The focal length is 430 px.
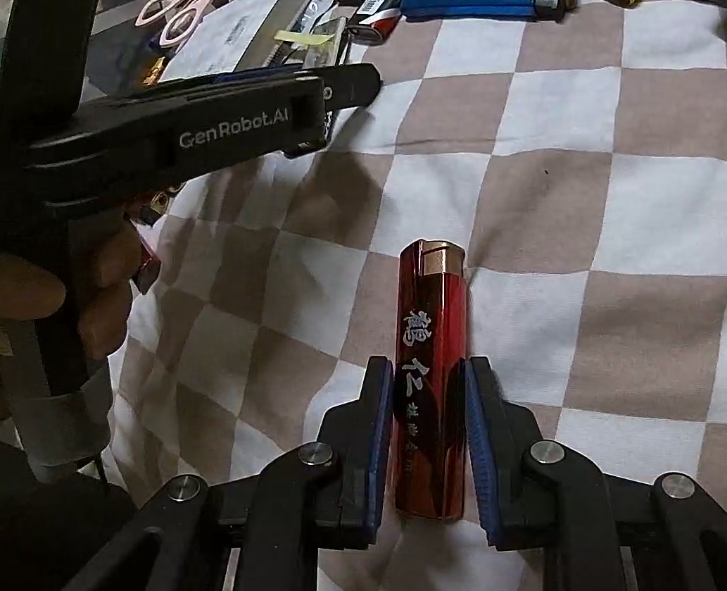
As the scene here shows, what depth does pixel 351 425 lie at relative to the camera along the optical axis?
0.09 m

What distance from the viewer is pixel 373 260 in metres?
0.14

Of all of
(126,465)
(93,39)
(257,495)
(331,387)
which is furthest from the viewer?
(93,39)

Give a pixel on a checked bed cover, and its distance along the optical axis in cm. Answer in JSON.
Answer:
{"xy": [636, 270], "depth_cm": 9.7}

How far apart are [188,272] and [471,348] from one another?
15.0 cm

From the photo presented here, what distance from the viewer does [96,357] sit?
0.440ft

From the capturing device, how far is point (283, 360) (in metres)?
0.15

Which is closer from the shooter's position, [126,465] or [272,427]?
[272,427]

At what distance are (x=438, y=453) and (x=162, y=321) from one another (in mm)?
165

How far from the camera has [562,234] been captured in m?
0.11

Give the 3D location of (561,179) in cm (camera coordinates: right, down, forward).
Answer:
(5.8, -3.4, 11.5)

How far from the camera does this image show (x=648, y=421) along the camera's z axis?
8.6 centimetres

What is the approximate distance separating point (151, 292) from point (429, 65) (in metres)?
0.19

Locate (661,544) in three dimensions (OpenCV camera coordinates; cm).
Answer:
(4.6, 4.3, 5.0)

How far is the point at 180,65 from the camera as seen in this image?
265mm

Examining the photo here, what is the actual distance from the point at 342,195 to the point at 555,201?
0.260 ft

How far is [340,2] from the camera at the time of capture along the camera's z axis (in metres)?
0.21

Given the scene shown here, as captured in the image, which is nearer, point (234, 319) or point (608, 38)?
point (608, 38)
